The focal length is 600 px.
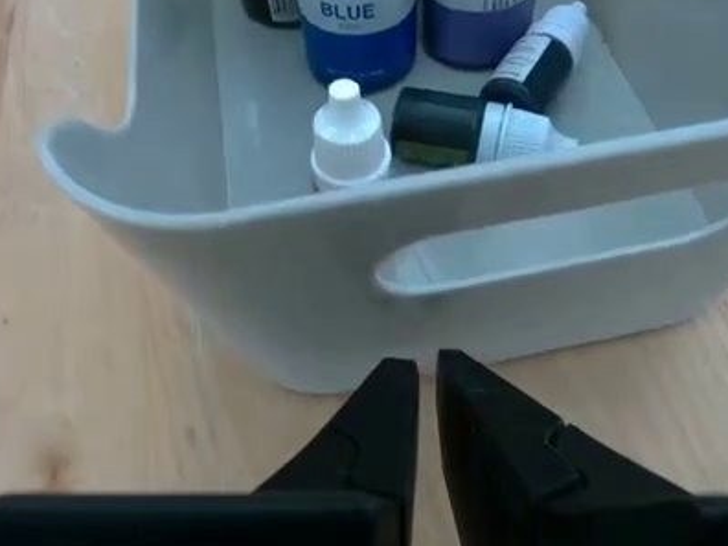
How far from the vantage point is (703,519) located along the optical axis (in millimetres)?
36

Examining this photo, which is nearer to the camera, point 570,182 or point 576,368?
point 570,182

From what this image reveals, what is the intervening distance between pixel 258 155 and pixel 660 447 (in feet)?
0.424

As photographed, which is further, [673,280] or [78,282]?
[78,282]

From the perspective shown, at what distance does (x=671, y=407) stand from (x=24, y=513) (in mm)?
134

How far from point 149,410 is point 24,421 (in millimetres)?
30

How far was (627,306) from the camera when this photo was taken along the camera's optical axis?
120 mm

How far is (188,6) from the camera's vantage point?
0.579 feet

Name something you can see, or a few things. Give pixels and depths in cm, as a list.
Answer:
- tray [550, 212]: 8.0 cm

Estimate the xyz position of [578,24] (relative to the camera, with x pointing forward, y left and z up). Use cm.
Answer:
(17.4, -6.3, 7.3)

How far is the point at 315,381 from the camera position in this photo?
0.424ft

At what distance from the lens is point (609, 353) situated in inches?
5.53

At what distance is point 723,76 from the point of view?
0.143 m

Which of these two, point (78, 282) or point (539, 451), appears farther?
point (78, 282)

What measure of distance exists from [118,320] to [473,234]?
0.310 feet

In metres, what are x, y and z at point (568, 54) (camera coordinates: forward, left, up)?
(0.168, -0.058, 0.062)

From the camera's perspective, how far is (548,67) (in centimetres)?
16.5

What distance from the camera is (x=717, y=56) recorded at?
0.474 feet
